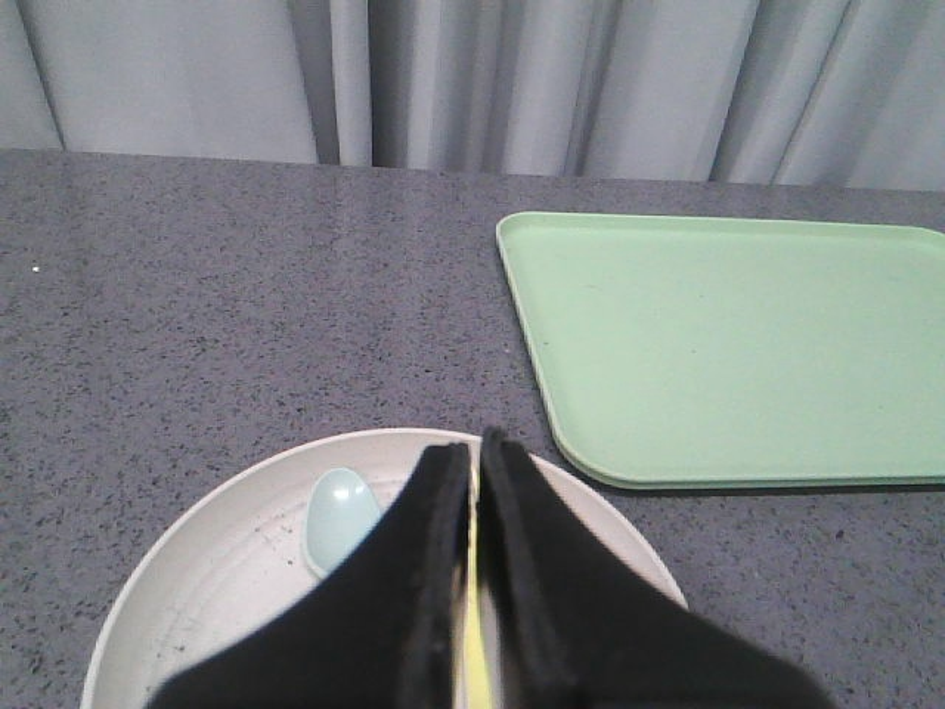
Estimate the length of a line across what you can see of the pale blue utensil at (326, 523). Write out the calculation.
Actual span ≈ 3.5 cm
Edge pixels: (302, 548), (366, 484)
Apparent span = √((366 − 302)² + (548 − 484)²) = 91 px
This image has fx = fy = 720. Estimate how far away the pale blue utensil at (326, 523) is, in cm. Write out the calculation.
Distance from the camera = focal length × actual span ÷ apparent span = 720 × 3.5 ÷ 91 = 27.7 cm
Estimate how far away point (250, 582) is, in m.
0.28
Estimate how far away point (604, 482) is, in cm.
33.3
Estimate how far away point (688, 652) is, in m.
0.06
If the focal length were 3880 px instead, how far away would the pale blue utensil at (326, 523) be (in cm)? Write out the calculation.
Distance from the camera = focal length × actual span ÷ apparent span = 3880 × 3.5 ÷ 91 = 149.2 cm
